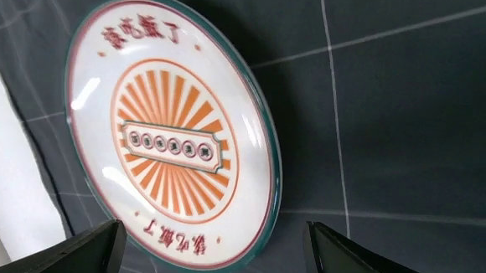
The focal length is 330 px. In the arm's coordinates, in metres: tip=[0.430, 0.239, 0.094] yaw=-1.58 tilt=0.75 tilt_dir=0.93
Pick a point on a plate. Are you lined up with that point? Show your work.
Plate: at (170, 120)
Where the gripper would land, going straight down: (270, 188)
Error right in the image ≈ -0.088 m
Error up in the image ≈ 0.023 m
Image right, in the arm's axes = (cos(yaw), sin(yaw)) = (cos(-1.58), sin(-1.58)) = (-0.009, -1.000)
Image up, in the arm's axes = (-sin(yaw), cos(yaw)) = (1.000, -0.009)
Move = error right * image right + error up * image up = -0.088 * (-0.009, -1.000) + 0.023 * (1.000, -0.009) = (0.024, 0.088) m
New position = tip + move = (0.430, 0.239) + (0.024, 0.088) = (0.454, 0.327) m
Distance to move = sqrt(0.024^2 + 0.088^2) = 0.091 m
Lined up (within 0.02 m)? 0.091 >= 0.02, so no
